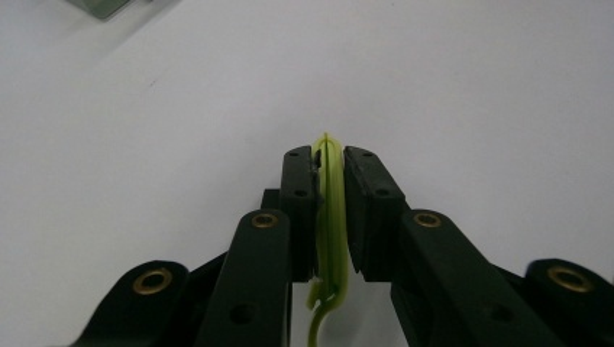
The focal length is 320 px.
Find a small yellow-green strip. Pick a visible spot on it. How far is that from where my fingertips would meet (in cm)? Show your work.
Where the fingertips would meet: at (335, 179), depth: about 11.2 cm
Small yellow-green strip: at (329, 285), depth: about 9.0 cm
Forward = object depth - fingertip depth = 9.0 - 11.2 = -2.2 cm
Right of the fingertips: about -0.3 cm
Down from the fingertips: about 3.0 cm
Total distance = sqrt(forward^2 + right^2 + down^2) = sqrt((-2.2)^2 + (-0.3)^2 + 3.0^2) = 3.7 cm
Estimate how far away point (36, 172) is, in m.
0.13
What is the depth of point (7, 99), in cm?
15.0
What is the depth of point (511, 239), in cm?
11.4
